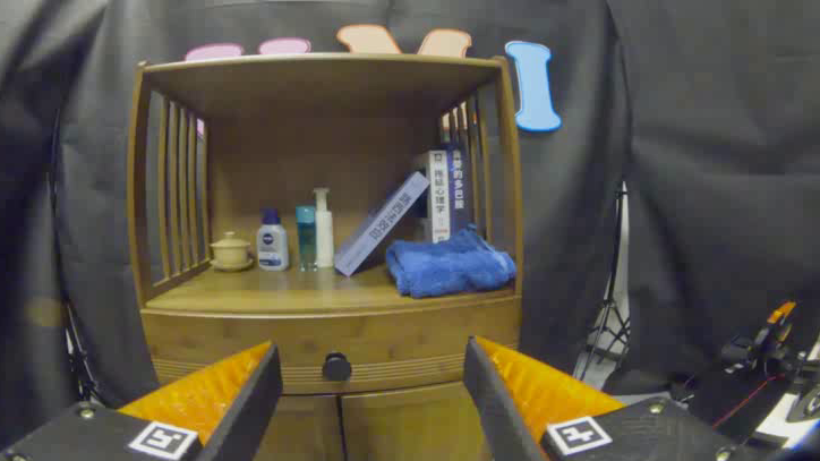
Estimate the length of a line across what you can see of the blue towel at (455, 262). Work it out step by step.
Physical size ~ 17.0 cm
Opposite edges: (394, 275), (506, 252)
Size in the image = sqrt((506 - 394)**2 + (275 - 252)**2) = 114 px
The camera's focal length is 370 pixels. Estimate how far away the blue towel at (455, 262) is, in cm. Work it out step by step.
Distance from the camera = focal length * physical size / size in the image = 370 * 17.0 / 114 = 55.2 cm
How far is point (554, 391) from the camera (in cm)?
9.4
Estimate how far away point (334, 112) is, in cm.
80.8
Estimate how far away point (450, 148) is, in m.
0.703
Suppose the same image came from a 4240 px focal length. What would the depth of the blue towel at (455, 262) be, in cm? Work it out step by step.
Distance from the camera = focal length * physical size / size in the image = 4240 * 17.0 / 114 = 632.3 cm
